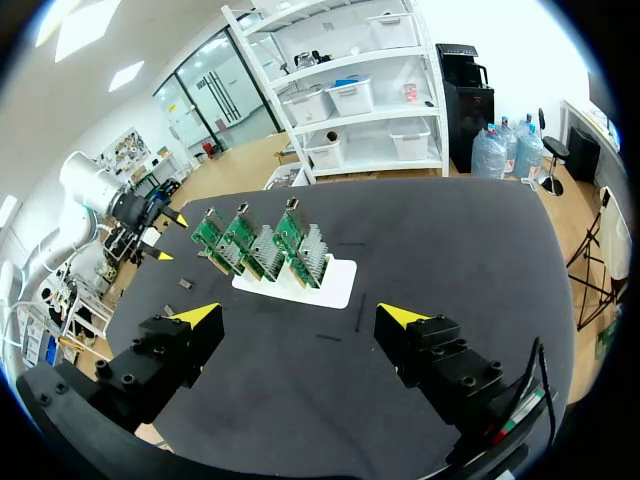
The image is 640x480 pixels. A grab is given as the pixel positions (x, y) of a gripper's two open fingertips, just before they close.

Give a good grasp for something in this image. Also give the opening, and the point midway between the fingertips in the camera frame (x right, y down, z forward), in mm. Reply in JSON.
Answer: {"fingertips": [[274, 258], [313, 212]], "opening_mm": 72, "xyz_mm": [-13, 1, 232]}

